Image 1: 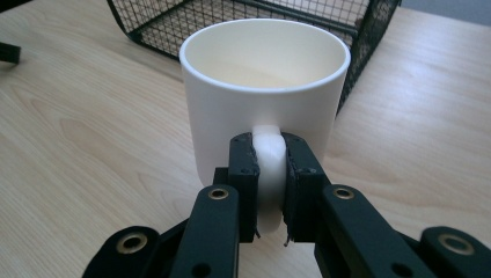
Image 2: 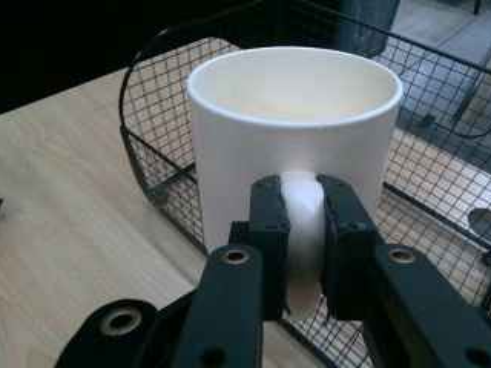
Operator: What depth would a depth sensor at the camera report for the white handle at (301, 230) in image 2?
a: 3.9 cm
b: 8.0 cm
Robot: b
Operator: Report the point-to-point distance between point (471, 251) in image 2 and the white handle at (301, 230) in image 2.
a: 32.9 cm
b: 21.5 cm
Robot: a
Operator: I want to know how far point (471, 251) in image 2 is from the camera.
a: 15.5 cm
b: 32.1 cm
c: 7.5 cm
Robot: b
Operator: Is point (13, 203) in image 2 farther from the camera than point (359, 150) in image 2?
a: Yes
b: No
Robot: a
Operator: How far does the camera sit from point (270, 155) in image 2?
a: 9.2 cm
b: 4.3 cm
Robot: a
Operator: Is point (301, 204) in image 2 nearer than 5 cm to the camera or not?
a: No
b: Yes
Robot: a
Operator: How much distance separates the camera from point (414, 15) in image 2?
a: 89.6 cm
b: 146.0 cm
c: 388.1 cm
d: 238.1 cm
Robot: d
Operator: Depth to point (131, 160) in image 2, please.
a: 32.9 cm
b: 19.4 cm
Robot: a
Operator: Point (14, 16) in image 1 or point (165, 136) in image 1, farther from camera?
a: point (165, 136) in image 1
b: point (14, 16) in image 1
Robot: b
